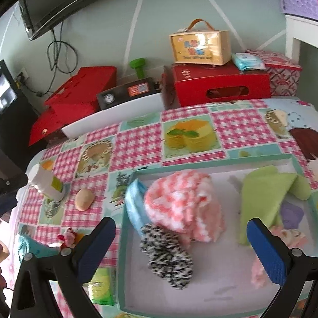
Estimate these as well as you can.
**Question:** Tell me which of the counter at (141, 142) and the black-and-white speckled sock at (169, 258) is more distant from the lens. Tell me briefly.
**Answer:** The counter lies farther out.

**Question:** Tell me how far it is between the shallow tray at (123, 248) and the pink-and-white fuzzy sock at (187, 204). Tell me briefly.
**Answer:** I'd say 12.5 cm.

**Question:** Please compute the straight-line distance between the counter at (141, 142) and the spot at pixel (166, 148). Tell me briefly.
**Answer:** Roughly 7.1 cm.

